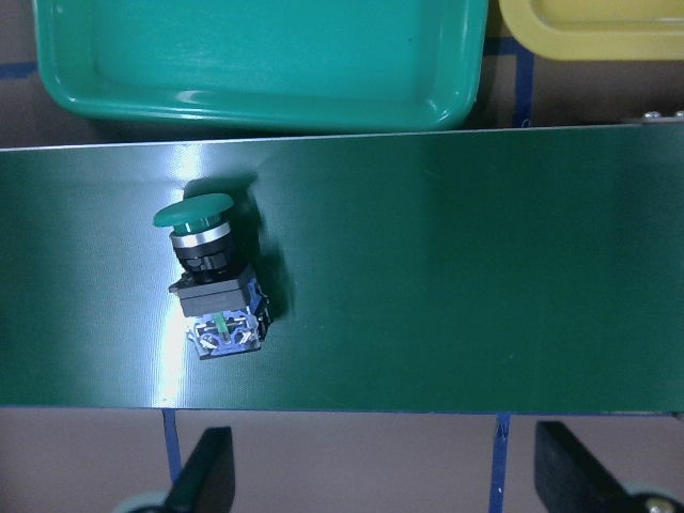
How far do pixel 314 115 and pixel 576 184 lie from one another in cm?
14.2

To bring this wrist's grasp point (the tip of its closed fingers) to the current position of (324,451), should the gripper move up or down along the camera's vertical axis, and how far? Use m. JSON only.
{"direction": "down", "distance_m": 0.087}

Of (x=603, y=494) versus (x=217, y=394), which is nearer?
(x=603, y=494)

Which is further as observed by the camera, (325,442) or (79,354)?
(325,442)

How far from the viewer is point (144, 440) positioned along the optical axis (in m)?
0.380

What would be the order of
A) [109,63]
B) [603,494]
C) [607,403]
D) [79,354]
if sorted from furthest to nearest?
[109,63], [79,354], [607,403], [603,494]

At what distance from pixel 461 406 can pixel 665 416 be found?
175 mm

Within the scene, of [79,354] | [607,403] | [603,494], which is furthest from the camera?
[79,354]

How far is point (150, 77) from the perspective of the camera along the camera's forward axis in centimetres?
30.3

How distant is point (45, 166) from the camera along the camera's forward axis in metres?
0.255

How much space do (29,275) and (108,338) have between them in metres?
0.054

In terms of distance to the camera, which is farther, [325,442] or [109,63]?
[325,442]

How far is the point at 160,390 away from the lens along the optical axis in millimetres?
282

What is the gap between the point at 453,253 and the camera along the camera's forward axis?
0.816 ft

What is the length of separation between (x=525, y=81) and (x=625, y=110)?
61mm

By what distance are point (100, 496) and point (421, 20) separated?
0.422 metres

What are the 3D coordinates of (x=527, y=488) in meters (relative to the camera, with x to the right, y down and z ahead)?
(0.134, 0.170, 0.363)

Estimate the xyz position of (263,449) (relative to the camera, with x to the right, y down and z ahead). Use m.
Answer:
(-0.061, 0.145, 0.373)

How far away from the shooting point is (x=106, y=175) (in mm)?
255

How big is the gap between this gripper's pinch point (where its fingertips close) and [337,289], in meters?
0.108

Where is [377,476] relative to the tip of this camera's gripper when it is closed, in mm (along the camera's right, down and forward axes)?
(13, 106, 211)

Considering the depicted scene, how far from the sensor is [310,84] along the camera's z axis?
0.971ft

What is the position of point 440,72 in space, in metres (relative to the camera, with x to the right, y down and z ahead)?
(0.054, -0.104, 0.280)

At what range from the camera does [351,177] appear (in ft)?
0.801

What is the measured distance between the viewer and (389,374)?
268mm

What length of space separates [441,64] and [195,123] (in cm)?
14.4

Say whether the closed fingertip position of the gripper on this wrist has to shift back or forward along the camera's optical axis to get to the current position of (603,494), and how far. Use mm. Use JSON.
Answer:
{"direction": "back", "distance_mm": 51}
